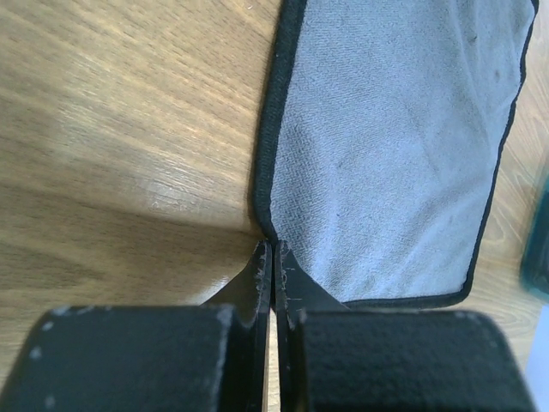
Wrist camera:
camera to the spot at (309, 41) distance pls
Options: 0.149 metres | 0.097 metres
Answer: 0.149 metres
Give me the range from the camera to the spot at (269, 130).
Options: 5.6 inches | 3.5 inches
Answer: 5.6 inches
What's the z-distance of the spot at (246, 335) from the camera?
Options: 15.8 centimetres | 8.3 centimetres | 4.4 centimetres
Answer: 4.4 centimetres
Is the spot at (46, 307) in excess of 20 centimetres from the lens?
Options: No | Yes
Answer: No
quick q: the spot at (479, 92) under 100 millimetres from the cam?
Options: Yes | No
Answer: No
